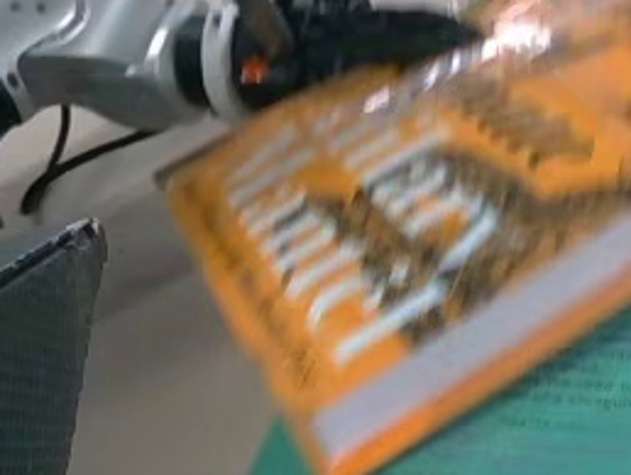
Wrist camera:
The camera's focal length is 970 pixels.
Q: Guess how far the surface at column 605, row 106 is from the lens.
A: 0.325 meters.
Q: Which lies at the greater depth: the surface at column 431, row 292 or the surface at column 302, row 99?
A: The surface at column 302, row 99 is farther.
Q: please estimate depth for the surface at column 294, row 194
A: Close to 0.355 meters.
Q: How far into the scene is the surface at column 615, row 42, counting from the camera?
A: Depth: 0.352 meters.
